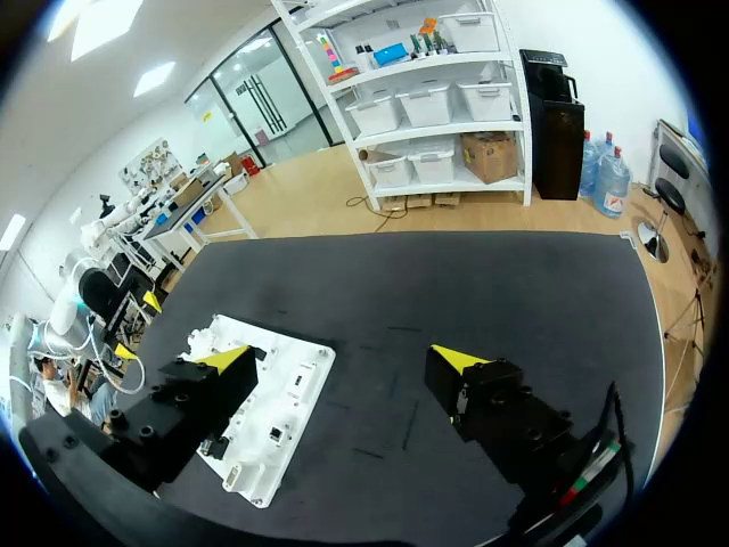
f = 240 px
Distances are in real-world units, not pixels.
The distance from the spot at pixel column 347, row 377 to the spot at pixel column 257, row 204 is 2.781m.
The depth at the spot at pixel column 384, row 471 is 0.182m.
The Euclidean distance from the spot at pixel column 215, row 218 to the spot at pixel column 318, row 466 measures 3.370m.
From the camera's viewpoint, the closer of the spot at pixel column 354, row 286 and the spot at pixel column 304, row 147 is the spot at pixel column 354, row 286.
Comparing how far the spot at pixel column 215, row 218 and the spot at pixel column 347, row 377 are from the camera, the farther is the spot at pixel column 215, row 218.
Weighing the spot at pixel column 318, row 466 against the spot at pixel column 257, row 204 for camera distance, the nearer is the spot at pixel column 318, row 466.
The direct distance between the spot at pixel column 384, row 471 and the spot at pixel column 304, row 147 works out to 3.617m.
